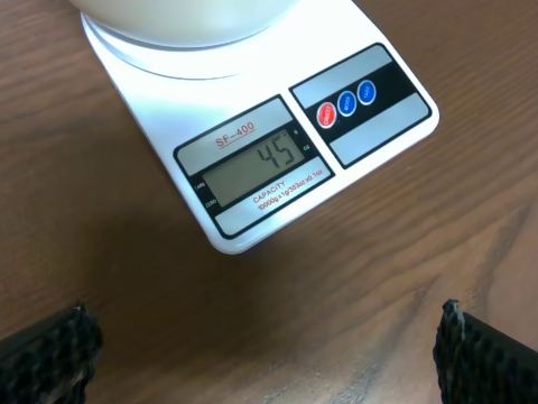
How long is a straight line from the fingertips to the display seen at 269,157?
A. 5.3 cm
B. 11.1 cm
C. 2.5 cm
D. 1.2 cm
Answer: B. 11.1 cm
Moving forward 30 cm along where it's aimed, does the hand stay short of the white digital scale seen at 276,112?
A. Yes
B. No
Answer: B. No
